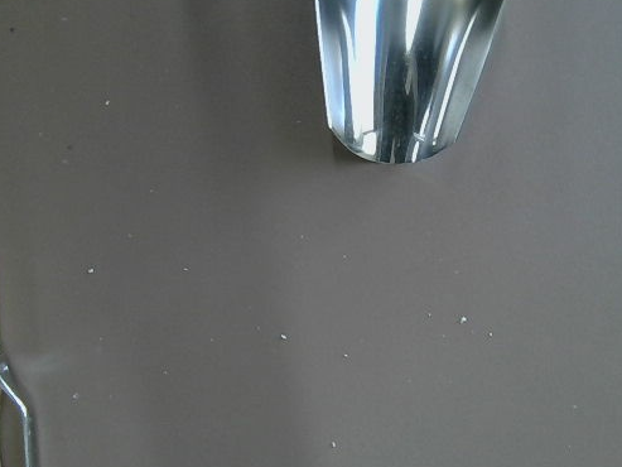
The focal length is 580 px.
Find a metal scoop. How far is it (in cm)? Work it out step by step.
Location: (408, 63)
Edges: (322, 72), (481, 72)
Size in the image = 481 - 322 = 159 px
True size ≈ 8.1 cm
Depth = focal length · true size / size in the image = 580 · 8.1 / 159 = 29.5 cm
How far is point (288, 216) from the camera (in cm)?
33.1
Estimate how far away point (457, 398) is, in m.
0.334
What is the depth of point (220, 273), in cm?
33.5
